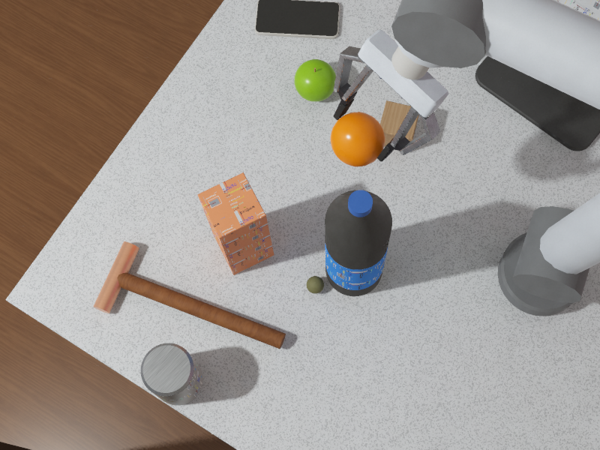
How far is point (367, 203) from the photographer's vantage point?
1127 mm

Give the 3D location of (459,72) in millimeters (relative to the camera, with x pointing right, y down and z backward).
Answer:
(263, -252, -1522)

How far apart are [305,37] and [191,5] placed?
44.59 inches

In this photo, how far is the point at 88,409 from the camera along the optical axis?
7.388ft

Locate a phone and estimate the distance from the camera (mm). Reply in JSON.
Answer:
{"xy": [298, 19], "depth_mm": 1552}

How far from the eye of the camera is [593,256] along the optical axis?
1.155 meters

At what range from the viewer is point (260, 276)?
1.425 m

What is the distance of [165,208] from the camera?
1.463 metres

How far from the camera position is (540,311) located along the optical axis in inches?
53.65

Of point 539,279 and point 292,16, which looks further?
point 292,16

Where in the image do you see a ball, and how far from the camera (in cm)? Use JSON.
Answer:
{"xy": [315, 284], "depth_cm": 139.0}

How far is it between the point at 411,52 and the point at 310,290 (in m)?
0.529

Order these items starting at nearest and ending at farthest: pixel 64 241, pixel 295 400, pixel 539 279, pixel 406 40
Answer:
pixel 406 40
pixel 539 279
pixel 295 400
pixel 64 241

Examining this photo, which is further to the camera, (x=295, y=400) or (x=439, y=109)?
(x=439, y=109)

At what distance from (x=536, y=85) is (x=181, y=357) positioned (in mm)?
720

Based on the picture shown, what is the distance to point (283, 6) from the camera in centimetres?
156.1

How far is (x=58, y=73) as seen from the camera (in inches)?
99.94

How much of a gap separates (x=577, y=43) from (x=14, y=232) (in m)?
1.847

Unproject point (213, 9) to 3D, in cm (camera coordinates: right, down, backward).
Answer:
(-24.3, -60.4, -258.7)
